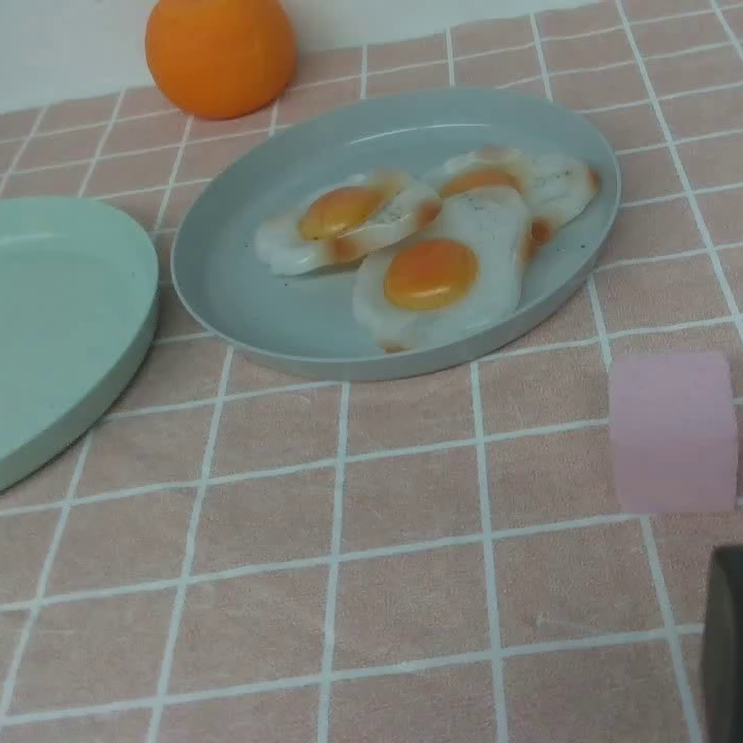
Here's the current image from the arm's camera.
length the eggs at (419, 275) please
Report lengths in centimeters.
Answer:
9
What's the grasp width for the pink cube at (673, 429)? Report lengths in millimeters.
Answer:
40
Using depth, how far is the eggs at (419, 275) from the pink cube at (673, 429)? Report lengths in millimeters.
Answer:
153
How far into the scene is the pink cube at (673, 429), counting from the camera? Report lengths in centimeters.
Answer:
30
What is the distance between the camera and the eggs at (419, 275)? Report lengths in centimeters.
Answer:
41
